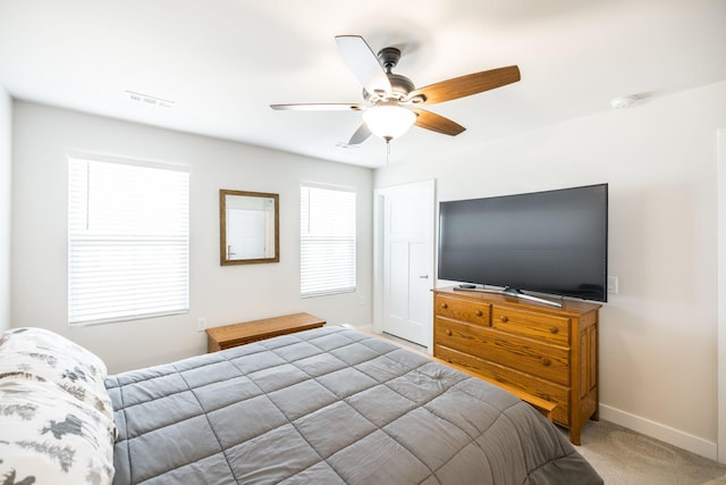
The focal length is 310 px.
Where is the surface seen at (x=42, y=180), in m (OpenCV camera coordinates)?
(-2.55, -0.50, 2.49)

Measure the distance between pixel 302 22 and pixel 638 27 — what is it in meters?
1.66

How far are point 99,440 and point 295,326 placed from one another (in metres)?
2.43

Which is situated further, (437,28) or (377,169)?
(377,169)

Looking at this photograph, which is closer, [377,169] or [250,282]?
[250,282]

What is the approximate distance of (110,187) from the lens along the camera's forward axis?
2.78m

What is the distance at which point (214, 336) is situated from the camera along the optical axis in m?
3.02

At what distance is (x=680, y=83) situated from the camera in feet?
6.81

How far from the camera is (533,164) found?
9.73 feet

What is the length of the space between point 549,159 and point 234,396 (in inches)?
121

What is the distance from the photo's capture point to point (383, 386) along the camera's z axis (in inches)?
61.6

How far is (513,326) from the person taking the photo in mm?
2547

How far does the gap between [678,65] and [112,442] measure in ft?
11.0

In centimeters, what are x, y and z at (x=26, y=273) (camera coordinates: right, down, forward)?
(-263, 24, 245)

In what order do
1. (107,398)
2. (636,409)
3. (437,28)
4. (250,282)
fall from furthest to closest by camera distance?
(250,282) > (636,409) > (437,28) > (107,398)

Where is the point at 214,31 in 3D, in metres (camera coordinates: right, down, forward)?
(-0.76, -1.08, 1.61)

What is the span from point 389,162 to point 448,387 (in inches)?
130

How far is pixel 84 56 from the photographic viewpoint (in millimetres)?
1824

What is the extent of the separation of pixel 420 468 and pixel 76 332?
120 inches

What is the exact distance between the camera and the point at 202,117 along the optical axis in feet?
8.94

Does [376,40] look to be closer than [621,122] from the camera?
Yes

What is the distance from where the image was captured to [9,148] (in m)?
2.34

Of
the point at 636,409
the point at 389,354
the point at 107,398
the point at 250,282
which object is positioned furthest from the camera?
the point at 250,282
